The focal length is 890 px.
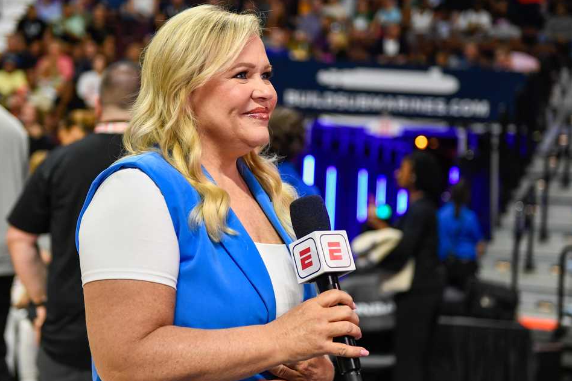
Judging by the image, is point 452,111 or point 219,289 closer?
point 219,289

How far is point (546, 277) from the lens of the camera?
9.32 m

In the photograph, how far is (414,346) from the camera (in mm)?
5679

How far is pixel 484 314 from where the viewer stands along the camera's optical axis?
22.4 ft

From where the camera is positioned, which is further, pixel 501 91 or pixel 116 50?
pixel 116 50

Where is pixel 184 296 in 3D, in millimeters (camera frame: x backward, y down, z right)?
(-1722, 206, -198)

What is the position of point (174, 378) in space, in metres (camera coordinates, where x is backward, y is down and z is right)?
(-1.64, 0.35, -0.21)

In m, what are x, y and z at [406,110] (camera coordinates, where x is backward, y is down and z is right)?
(-10.50, -0.95, 1.43)

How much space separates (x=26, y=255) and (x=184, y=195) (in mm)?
1774

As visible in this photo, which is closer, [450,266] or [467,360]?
[467,360]

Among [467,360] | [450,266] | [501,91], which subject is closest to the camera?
[467,360]

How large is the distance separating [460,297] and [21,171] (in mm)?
4434

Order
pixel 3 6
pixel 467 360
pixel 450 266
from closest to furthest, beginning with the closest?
pixel 467 360, pixel 450 266, pixel 3 6

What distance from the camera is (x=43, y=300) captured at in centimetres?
344

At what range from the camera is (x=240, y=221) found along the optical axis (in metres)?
1.90

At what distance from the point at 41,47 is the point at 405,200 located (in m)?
5.95

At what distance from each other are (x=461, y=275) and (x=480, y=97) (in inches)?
107

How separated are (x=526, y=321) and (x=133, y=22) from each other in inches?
310

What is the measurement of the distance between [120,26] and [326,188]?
406 centimetres

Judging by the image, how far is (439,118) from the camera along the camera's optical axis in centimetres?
1048

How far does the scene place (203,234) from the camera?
69.1 inches

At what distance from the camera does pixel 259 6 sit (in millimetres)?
13382

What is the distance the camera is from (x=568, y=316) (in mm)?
7466
